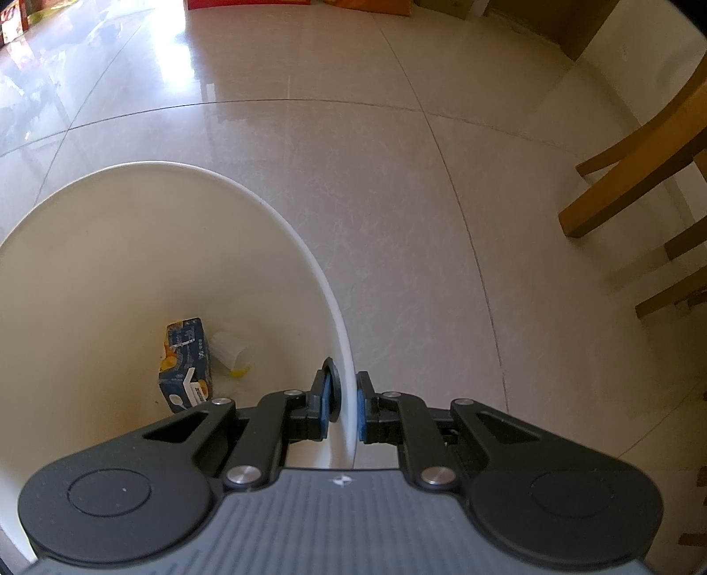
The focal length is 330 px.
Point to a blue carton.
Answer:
(185,362)

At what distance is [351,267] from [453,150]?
307mm

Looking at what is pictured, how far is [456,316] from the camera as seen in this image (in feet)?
1.369

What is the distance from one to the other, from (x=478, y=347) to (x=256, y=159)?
15.66 inches

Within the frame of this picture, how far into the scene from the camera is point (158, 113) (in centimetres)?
44.6

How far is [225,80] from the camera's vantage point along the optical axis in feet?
1.618

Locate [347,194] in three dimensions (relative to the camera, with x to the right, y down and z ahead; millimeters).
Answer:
(18, -144, 446)

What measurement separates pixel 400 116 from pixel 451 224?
22.8 centimetres

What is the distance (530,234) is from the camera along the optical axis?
0.491 m

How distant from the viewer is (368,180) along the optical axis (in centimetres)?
46.0

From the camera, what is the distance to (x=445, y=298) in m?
0.422

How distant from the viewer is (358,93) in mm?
527

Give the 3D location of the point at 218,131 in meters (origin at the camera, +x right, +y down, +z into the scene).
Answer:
(-0.178, -0.259, 0.449)

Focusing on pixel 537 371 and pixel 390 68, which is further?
pixel 390 68

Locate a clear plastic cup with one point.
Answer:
(234,351)

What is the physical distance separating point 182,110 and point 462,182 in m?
0.478

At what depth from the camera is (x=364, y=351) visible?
380 mm
